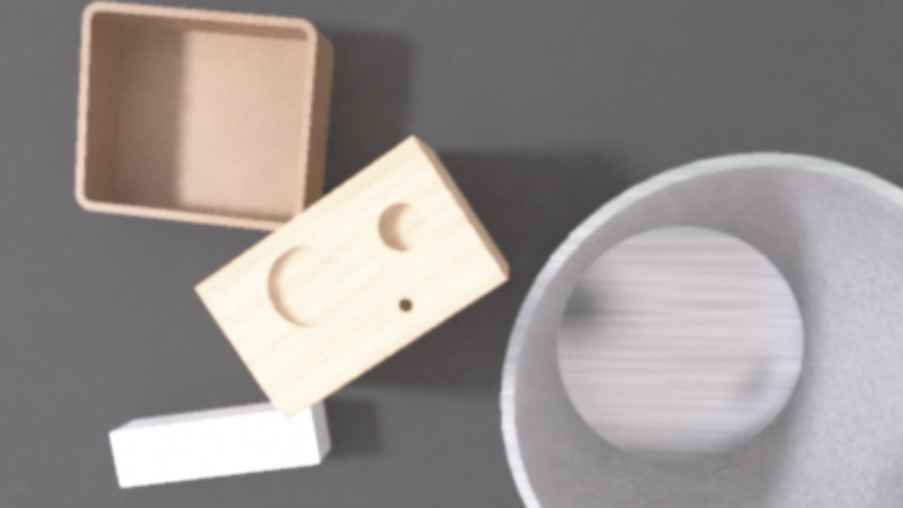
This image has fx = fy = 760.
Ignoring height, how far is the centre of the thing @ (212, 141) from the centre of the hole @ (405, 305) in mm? 110
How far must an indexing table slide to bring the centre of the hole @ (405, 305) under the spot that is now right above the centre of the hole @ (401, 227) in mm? 26
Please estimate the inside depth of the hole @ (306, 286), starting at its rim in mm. 3
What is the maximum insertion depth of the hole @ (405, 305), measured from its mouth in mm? 9
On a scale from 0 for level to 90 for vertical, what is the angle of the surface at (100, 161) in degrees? 90
